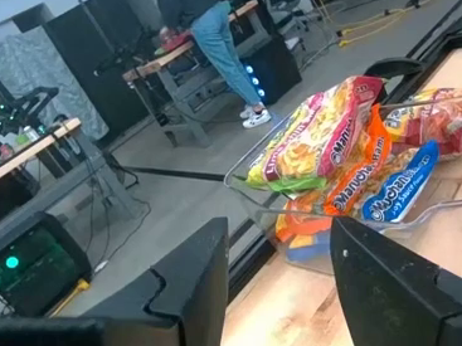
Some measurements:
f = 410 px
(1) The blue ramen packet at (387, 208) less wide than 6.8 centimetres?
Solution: yes
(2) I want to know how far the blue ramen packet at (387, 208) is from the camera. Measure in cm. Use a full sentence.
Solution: From where the picture was taken, the blue ramen packet at (387, 208) is about 34.5 centimetres away.
